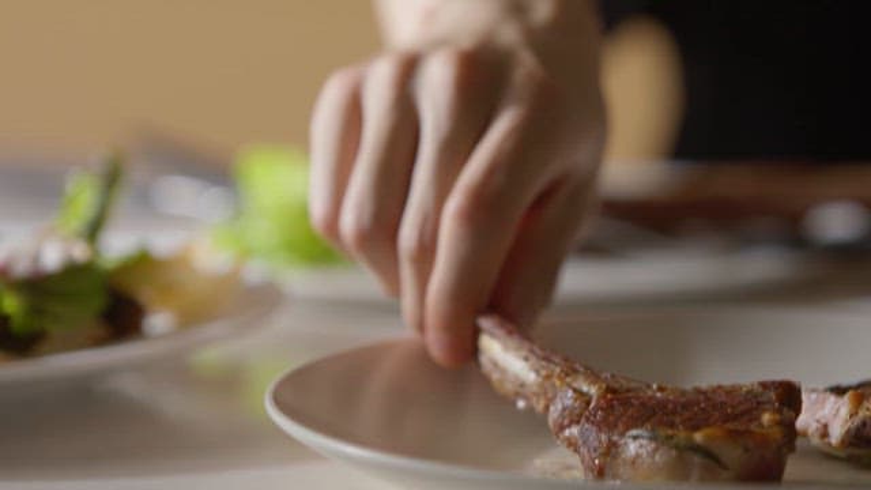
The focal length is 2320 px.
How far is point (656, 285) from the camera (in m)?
1.036
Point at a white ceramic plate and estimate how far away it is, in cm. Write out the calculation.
Location: (604, 278)
Opposite edges: (290, 290), (813, 270)
Size in the image = sqrt((813 - 290)**2 + (290 - 270)**2) = 523 px
Actual size ~ 23.8 cm
Distance = focal length * actual size / size in the image = 2320 * 23.8 / 523 = 105.6 cm
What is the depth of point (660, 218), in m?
1.261
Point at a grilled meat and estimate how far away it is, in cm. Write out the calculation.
Location: (647, 417)
Opposite edges: (483, 370), (791, 452)
Size in the image = sqrt((791 - 483)**2 + (452 - 370)**2) = 319 px
Actual size ~ 8.9 cm
Distance = focal length * actual size / size in the image = 2320 * 8.9 / 319 = 64.7 cm
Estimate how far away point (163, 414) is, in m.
0.812
